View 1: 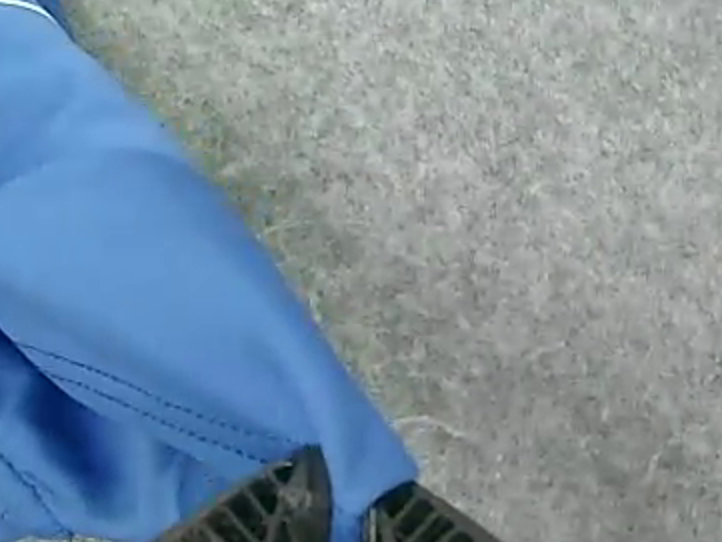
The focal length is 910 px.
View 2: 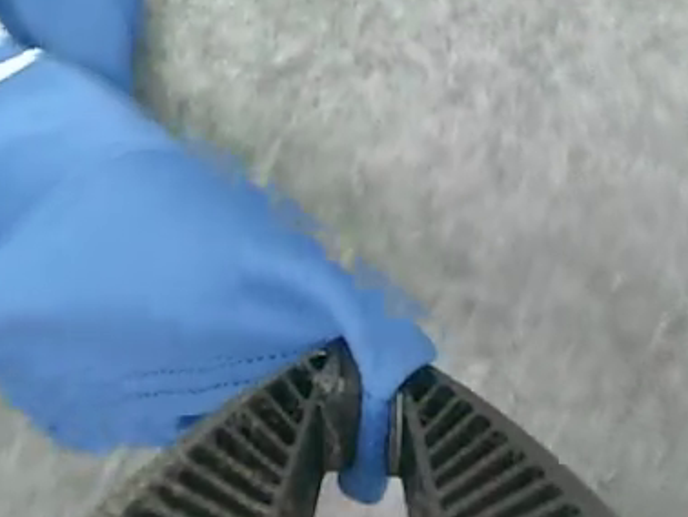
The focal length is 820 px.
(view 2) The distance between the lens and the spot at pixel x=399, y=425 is 0.121m.
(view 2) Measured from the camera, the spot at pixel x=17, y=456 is 0.270m away.
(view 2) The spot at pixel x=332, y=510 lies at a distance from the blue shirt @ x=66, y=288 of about 0.164m.
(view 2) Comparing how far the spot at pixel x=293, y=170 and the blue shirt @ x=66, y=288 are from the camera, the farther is the spot at pixel x=293, y=170.
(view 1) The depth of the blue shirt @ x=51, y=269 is 0.153m.
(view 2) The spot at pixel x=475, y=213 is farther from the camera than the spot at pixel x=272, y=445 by 0.199m.
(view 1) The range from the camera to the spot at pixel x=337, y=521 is 0.124m.
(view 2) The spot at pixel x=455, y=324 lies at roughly 0.302m from the camera.
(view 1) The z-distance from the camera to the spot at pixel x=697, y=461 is 0.319m.
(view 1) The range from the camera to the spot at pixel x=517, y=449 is 0.302m.
